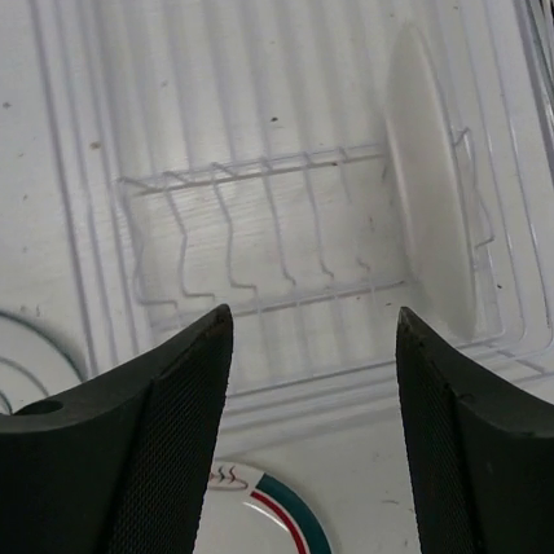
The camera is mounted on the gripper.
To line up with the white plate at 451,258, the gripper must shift right.
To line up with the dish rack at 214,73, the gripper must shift left.
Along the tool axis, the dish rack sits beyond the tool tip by 11.9 inches.
